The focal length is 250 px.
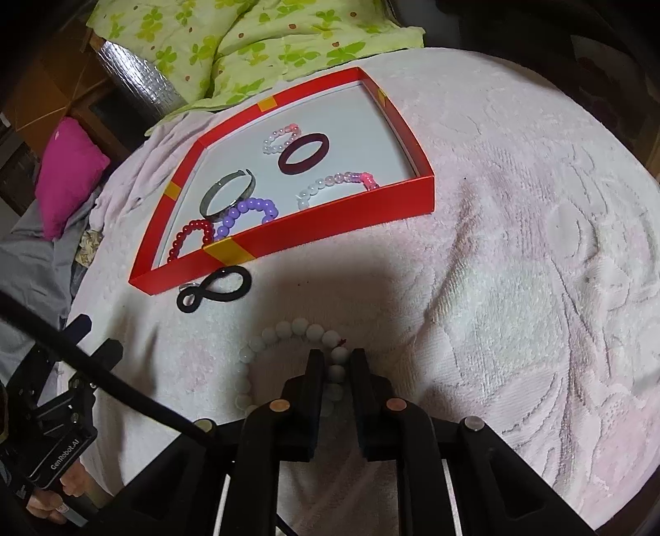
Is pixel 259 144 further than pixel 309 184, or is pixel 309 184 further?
pixel 259 144

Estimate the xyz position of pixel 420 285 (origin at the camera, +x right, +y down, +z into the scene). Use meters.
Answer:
(0.045, -0.003, 0.129)

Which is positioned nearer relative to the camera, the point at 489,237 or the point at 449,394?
the point at 449,394

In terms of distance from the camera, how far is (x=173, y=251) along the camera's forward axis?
0.682 ft

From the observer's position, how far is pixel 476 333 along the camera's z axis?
0.354 feet

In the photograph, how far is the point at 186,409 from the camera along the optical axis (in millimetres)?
144

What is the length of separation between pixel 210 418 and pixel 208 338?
0.056m

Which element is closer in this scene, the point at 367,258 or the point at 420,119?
the point at 367,258

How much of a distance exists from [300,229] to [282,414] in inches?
4.32

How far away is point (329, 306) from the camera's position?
0.140 m

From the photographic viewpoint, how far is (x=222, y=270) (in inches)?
6.85

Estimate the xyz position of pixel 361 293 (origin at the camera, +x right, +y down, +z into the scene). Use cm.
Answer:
(1.5, 0.2, 13.8)

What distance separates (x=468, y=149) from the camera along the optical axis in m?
0.162

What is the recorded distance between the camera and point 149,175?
416 millimetres

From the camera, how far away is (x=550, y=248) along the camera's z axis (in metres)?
0.109

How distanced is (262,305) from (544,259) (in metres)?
0.175

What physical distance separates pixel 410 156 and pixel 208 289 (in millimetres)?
180

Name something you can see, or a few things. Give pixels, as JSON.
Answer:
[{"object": "white bead bracelet", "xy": [288, 329]}]
